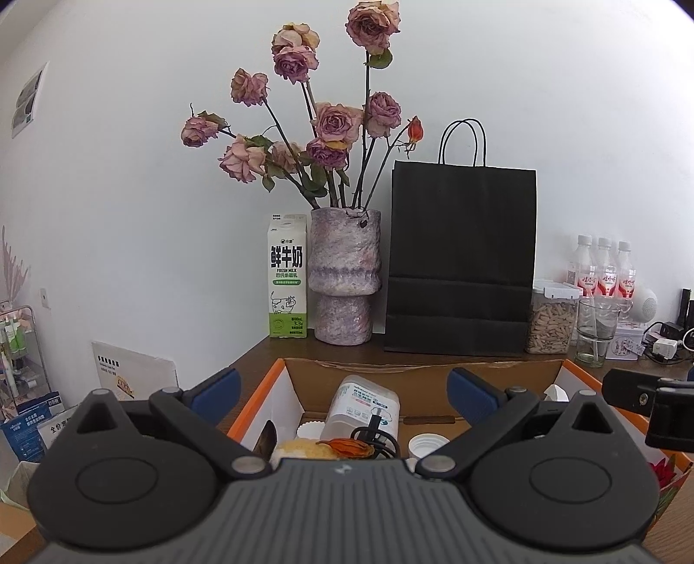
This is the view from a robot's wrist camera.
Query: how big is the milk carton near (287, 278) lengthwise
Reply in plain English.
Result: 9.3 in end to end.
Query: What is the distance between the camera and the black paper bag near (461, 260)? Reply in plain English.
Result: Estimated at 20.5 in.
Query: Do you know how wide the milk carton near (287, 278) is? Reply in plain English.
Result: Approximately 2.9 in.
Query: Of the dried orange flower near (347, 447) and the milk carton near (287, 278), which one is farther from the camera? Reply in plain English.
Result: I think the milk carton.
